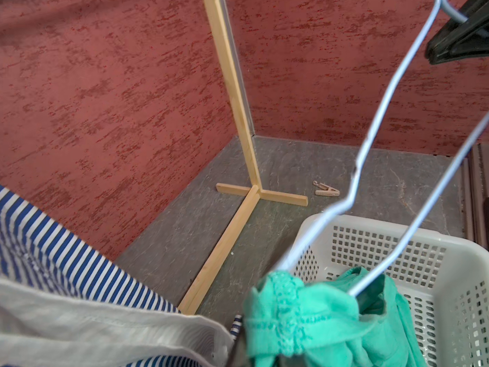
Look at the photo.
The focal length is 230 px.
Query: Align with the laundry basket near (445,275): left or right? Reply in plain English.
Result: From the hand's current position, the laundry basket near (445,275) is to the right.
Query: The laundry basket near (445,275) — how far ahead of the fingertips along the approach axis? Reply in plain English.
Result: For the fingertips to be even with the laundry basket near (445,275), the arm must advance 20.3 cm.
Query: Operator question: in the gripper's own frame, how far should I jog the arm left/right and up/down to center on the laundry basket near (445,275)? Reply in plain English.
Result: In the gripper's frame, pointing the fingers straight at the laundry basket near (445,275) calls for a shift of 27.7 cm to the right and 17.5 cm down.
